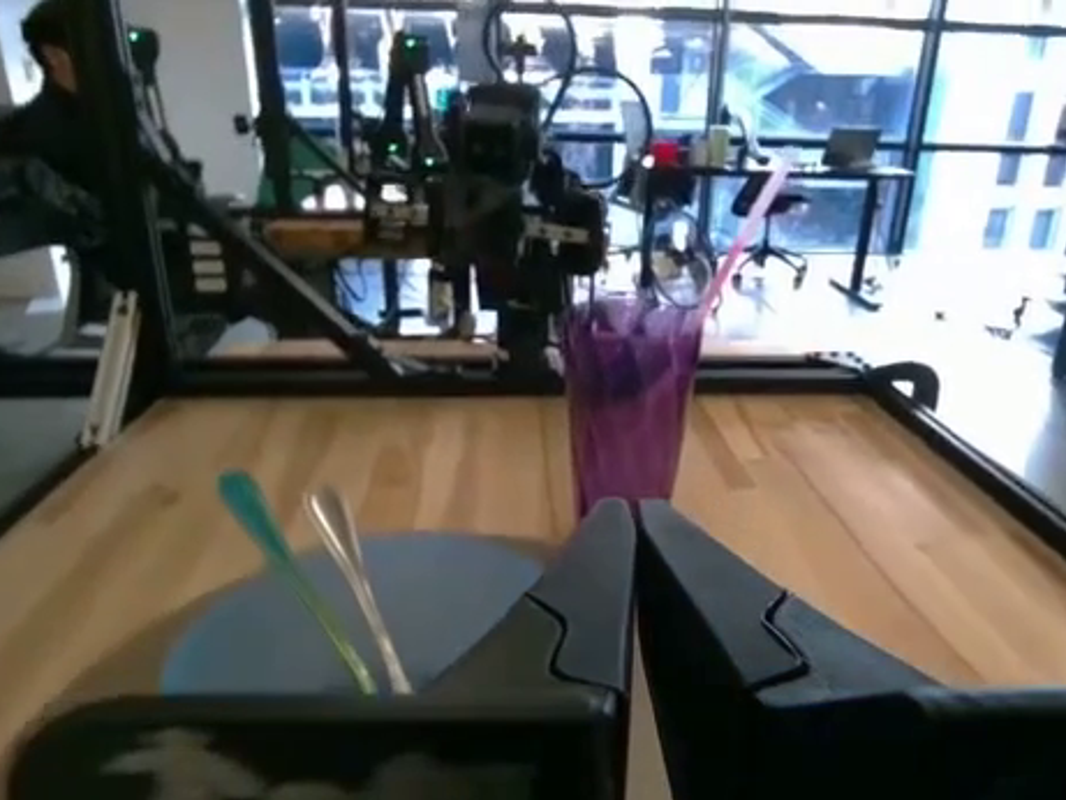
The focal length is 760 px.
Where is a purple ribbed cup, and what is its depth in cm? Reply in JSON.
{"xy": [630, 347], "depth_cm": 44.4}
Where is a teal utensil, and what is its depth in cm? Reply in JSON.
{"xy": [243, 498], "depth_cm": 37.7}
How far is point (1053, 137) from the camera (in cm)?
470.4
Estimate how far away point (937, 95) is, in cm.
468.8
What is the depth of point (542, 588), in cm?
7.7
